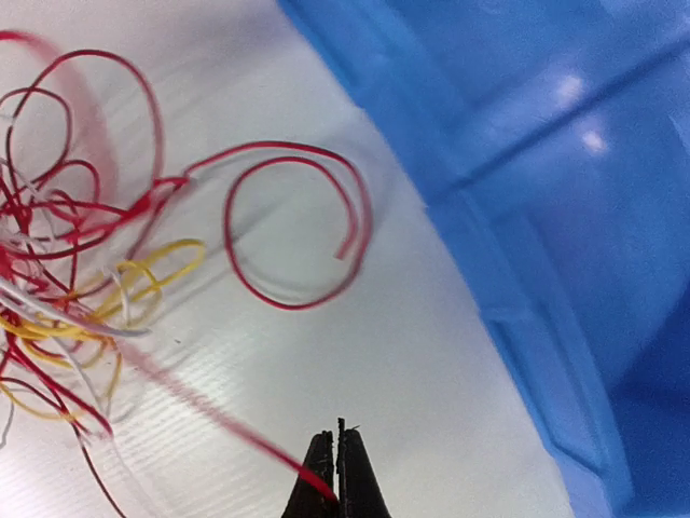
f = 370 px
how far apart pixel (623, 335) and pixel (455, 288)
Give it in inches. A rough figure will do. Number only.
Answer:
4
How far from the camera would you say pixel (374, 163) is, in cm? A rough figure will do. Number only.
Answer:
15
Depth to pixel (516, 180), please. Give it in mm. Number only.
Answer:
79
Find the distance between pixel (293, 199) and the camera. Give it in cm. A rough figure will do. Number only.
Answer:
14
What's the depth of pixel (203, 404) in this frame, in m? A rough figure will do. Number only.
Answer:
0.13
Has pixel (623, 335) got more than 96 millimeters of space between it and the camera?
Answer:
Yes.
